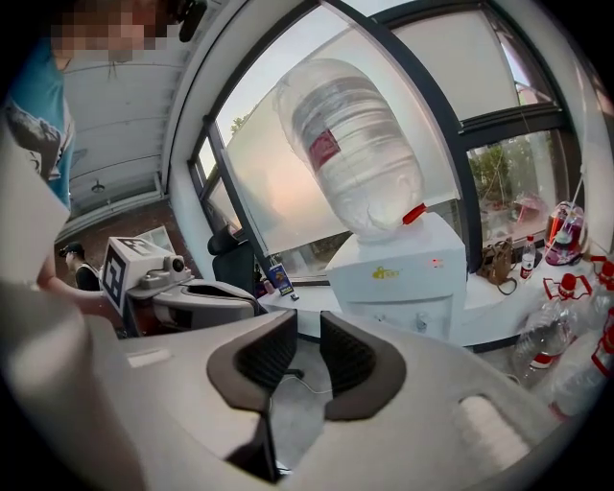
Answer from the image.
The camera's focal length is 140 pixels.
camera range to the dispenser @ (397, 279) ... 25cm.
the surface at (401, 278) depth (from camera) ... 25cm.
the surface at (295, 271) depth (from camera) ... 152cm.
